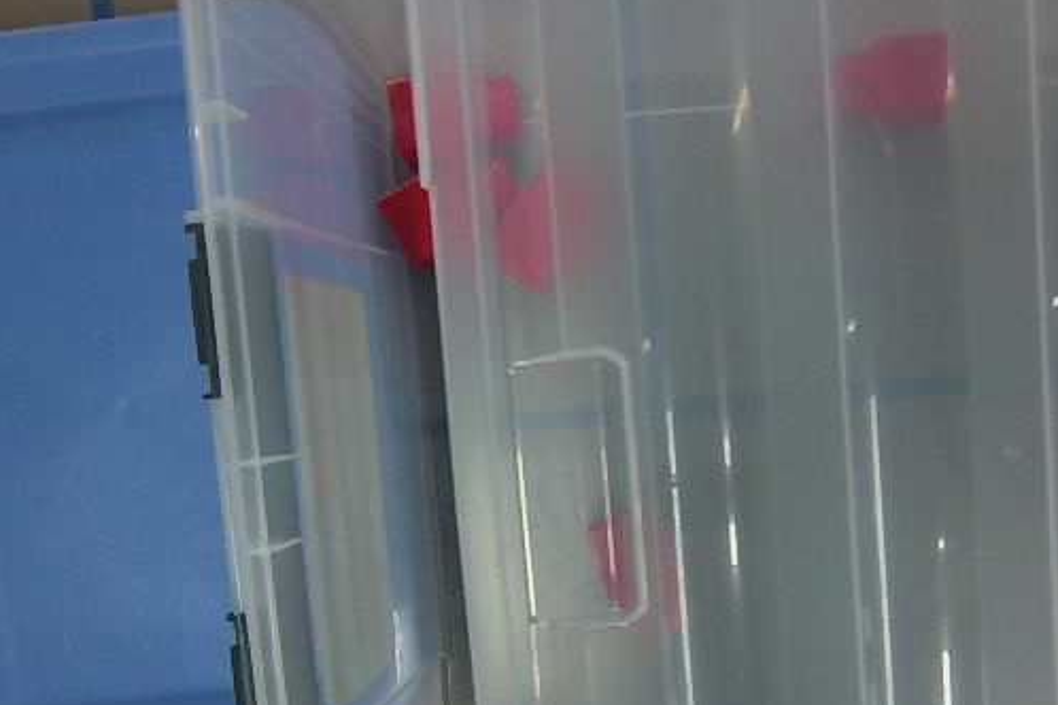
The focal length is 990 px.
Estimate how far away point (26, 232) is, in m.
0.456
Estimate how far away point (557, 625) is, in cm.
47.2
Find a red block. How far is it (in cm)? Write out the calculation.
Position in the image: (402, 207)
Opposite edges: (395, 189), (432, 251)
Apparent size = √((432 - 395)² + (251 - 189)²) = 72 px
Actual size ≈ 3.0 cm
Depth = focal length · actual size / apparent size = 990 · 3.0 / 72 = 41.2 cm
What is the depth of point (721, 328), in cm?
46.0
